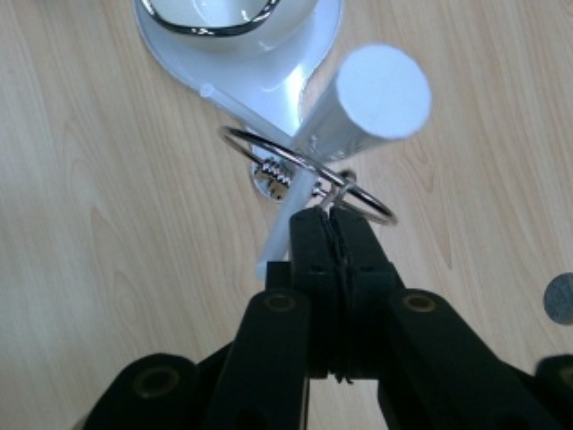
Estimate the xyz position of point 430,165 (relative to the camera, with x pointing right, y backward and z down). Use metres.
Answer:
(0.126, -0.339, -0.043)

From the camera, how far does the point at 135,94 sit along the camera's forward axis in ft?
1.040

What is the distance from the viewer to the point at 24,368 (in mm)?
320

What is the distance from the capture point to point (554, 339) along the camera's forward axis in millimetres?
359

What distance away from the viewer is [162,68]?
1.043ft

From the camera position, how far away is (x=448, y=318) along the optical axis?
6.6 cm

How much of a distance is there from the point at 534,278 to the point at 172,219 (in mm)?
329

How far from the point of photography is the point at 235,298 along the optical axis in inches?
13.07

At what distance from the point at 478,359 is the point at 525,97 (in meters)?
0.365

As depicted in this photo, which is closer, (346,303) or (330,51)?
(346,303)

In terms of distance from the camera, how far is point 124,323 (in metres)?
0.325

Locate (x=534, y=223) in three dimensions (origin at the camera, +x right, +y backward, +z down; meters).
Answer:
(0.226, -0.350, 0.007)

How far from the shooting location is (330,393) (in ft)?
1.131

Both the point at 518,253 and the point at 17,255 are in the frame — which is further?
the point at 518,253

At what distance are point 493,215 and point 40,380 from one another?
1.356ft

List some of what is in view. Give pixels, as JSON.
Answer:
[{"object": "metal ring", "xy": [307, 171]}]

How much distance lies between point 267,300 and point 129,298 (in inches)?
11.26

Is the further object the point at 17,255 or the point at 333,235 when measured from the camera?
the point at 17,255
